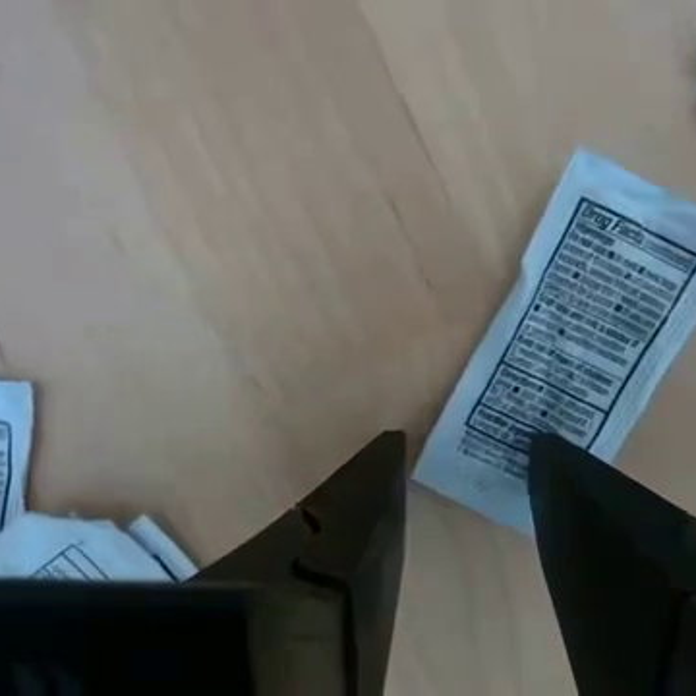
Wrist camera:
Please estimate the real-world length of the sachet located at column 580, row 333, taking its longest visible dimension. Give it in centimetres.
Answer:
6.1
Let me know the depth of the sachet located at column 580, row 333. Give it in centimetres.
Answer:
10.3
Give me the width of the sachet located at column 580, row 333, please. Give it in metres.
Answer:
0.029
